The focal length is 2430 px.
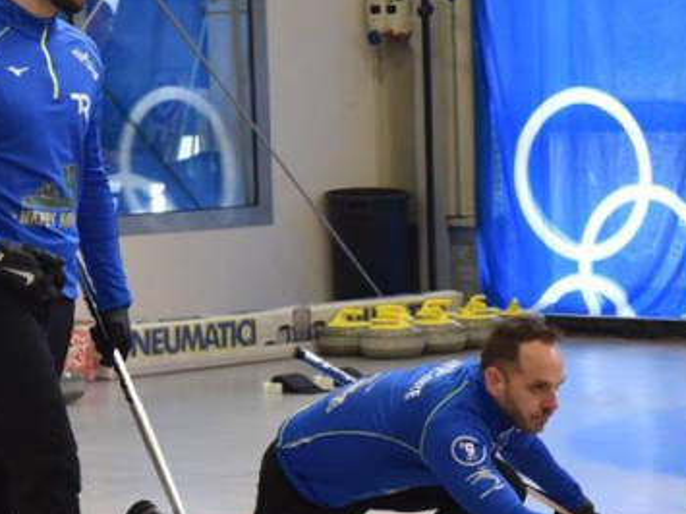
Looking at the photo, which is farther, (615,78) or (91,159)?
(615,78)

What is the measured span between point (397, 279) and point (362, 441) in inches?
349

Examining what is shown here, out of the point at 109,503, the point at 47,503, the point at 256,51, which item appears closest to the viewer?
the point at 47,503

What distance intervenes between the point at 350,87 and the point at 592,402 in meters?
4.93

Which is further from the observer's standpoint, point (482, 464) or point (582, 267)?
point (582, 267)

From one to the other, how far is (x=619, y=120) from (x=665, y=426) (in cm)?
423

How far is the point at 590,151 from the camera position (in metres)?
14.1

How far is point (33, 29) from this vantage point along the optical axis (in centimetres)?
539

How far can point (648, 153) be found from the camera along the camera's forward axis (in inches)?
543

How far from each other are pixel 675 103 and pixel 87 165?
8421 mm

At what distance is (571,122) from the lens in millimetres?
14172

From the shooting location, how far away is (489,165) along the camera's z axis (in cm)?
1455

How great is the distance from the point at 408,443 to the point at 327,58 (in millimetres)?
9533

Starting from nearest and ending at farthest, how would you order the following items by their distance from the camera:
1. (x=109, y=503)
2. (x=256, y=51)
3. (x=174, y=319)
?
(x=109, y=503), (x=174, y=319), (x=256, y=51)

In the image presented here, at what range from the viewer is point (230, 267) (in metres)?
14.6

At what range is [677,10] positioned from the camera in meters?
13.7

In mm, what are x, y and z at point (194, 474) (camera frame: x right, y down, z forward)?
(-549, 803, 8980)

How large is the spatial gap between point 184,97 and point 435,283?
1.93 meters

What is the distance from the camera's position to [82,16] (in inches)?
544

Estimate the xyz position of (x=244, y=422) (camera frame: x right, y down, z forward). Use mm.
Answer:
(-422, 708, 10418)

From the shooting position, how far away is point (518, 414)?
5.56m

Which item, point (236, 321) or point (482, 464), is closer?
point (482, 464)

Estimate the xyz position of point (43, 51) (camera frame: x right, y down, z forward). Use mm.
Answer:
(-661, -454, 5389)
